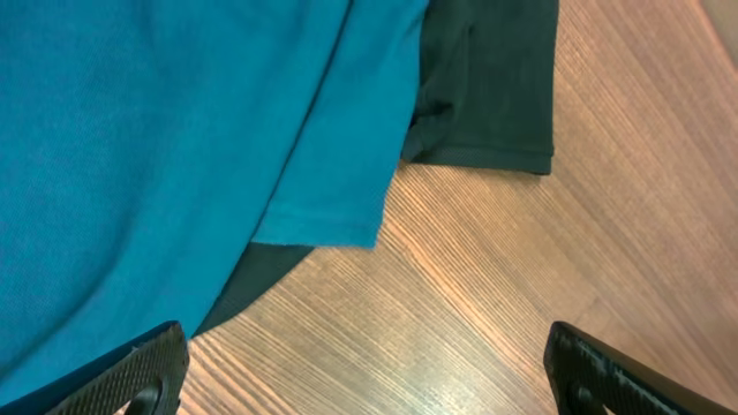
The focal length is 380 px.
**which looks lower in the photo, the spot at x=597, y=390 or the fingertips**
the spot at x=597, y=390

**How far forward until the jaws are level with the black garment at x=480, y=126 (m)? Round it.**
approximately 0.19 metres

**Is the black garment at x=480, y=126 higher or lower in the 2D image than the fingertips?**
higher

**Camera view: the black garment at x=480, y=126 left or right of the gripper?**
right

